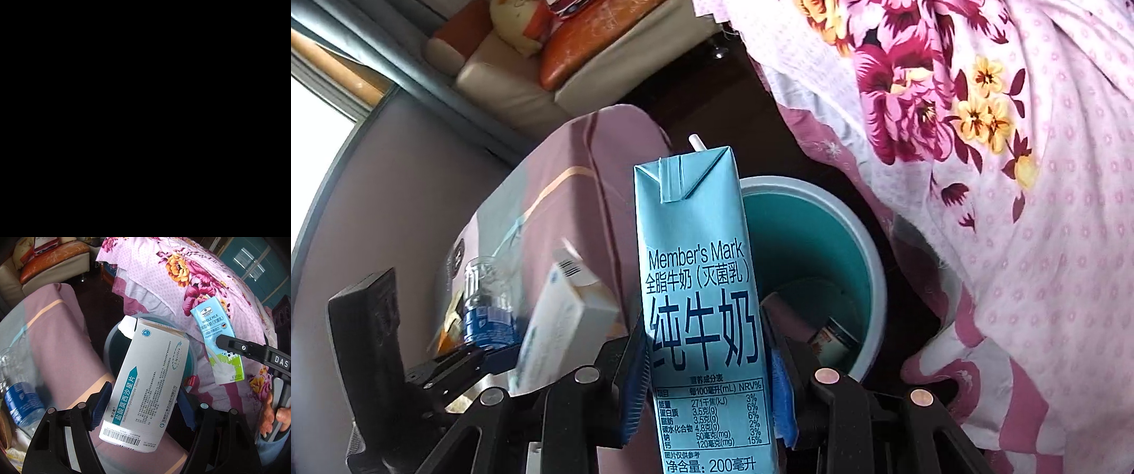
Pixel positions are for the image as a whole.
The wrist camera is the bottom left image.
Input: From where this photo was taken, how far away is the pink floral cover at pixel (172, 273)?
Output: 11 in.
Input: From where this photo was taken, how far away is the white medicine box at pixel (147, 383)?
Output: 4 in.
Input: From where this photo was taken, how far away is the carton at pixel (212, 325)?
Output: 5 in.
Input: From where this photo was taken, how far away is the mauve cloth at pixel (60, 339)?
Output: 6 in.
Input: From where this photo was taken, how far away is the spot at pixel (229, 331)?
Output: 4 in.
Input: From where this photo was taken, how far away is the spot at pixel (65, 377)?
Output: 6 in.
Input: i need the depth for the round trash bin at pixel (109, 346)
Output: 9 in.
